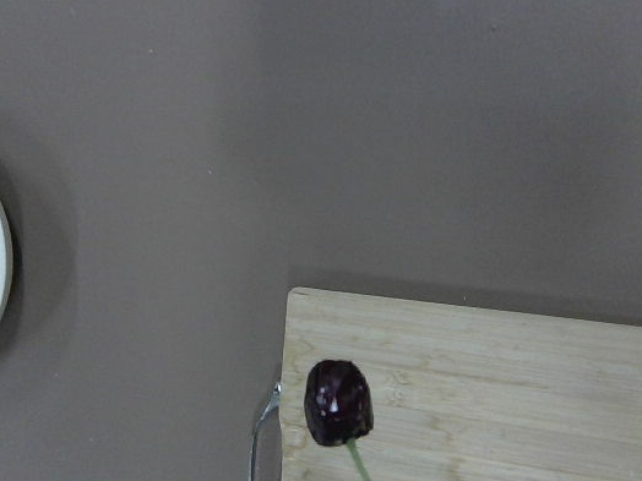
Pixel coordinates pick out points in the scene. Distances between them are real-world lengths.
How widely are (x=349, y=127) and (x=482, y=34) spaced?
0.10 metres

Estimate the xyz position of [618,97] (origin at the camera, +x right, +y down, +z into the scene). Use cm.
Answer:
(17.2, -8.3, 32.6)

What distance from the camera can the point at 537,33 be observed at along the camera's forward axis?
0.33 metres

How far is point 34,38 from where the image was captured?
15.73 inches

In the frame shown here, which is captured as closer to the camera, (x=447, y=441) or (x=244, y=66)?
(x=447, y=441)

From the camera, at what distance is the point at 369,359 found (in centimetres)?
34.9

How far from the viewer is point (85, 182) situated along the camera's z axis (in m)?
0.40

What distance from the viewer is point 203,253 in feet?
1.26

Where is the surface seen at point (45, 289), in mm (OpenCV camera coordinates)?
(-199, 35, 409)

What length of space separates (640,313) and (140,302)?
318 mm

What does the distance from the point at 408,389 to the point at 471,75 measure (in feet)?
0.64

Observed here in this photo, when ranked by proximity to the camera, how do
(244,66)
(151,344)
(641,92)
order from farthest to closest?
(151,344), (244,66), (641,92)

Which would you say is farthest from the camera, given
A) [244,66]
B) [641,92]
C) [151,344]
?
[151,344]

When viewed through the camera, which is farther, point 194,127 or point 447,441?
point 194,127

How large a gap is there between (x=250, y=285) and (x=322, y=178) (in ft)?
0.28

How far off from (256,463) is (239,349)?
0.253 feet

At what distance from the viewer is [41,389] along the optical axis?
16.35 inches

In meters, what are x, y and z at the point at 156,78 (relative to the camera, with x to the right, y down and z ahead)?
(-0.113, -0.111, 0.383)

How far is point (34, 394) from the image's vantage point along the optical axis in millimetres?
417

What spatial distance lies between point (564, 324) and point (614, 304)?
0.04 m

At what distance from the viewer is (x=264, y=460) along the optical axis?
1.258 feet

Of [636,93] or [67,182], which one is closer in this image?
[636,93]

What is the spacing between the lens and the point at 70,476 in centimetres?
41.4
